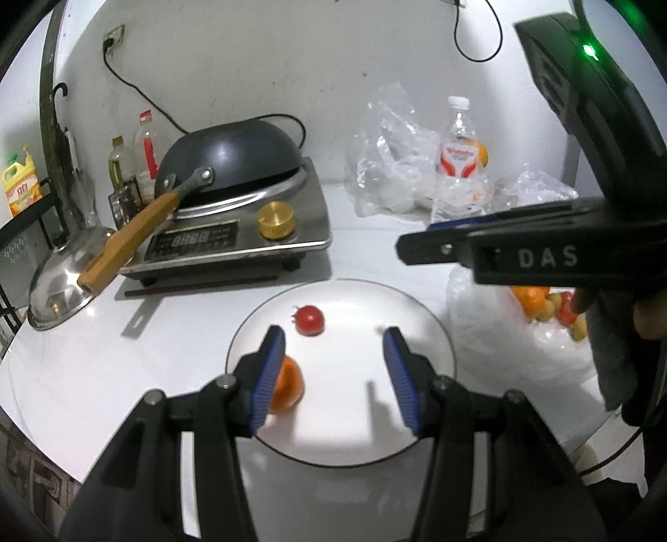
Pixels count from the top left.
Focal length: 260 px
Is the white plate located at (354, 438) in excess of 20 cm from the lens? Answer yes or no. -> no
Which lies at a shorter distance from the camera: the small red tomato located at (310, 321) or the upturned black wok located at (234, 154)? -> the small red tomato
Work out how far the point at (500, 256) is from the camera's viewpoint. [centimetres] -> 6.9 cm
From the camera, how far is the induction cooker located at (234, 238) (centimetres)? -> 26.3 cm
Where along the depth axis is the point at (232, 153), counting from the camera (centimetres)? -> 34.0 cm
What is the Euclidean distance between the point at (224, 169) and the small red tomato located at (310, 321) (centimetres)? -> 26.4 cm
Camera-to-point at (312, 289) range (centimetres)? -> 25.0 cm
